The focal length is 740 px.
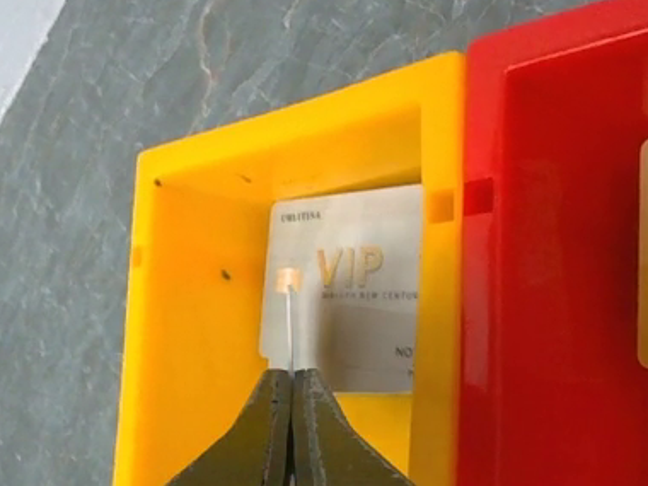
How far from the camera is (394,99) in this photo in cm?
17.1

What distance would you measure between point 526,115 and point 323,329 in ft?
0.334

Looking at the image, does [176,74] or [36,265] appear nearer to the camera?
[176,74]

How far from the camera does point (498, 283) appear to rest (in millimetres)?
145

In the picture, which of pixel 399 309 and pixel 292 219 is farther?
pixel 292 219

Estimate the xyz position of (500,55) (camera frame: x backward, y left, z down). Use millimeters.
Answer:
(-154, -36, -38)

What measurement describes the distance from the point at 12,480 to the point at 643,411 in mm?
367

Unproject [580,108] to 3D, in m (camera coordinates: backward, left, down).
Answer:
(-0.158, -0.054, -0.028)

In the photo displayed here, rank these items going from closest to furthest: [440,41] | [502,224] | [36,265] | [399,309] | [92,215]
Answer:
[502,224]
[399,309]
[440,41]
[92,215]
[36,265]

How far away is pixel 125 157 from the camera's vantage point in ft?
1.288

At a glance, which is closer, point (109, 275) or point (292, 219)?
point (292, 219)

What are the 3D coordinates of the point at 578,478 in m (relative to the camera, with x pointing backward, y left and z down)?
(-0.161, -0.057, 0.052)

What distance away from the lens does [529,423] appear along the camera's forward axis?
0.482ft

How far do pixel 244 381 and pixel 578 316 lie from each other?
0.395ft

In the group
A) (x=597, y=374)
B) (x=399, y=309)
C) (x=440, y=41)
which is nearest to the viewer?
(x=597, y=374)

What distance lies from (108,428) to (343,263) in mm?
197

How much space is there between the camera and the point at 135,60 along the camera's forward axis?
403mm

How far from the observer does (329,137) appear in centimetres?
19.1

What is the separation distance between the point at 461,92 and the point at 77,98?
13.22 inches

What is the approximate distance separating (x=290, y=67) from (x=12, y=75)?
269 mm

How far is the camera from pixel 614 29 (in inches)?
5.44

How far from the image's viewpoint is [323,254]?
23.5 cm

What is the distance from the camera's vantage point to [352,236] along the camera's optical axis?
0.749ft
